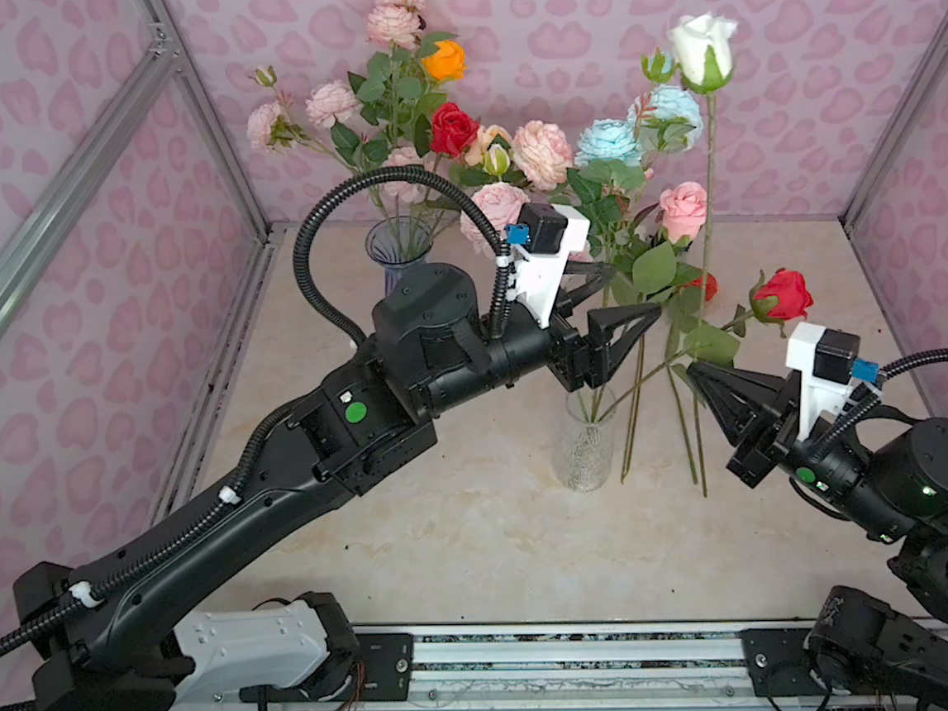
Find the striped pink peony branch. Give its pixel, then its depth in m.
(541, 150), 0.679 m
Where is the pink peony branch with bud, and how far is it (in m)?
(273, 125), 0.855 m
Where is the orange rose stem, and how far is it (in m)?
(398, 93), 0.857 m
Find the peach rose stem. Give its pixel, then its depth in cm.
(486, 135), 71.3 cm
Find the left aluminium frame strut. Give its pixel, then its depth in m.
(160, 5), 0.906 m
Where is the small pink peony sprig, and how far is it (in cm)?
(396, 16), 79.6 cm
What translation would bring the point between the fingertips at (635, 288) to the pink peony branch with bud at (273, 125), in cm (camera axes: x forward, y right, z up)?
30.7, -44.4, 21.9
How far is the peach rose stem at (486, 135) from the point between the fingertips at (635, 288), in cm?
27.8
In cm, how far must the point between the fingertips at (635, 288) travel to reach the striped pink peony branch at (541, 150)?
21.3
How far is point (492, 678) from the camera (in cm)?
74.4
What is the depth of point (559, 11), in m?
0.952
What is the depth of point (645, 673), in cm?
75.3
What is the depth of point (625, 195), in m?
0.675
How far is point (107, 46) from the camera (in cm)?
83.6
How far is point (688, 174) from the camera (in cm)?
119.1
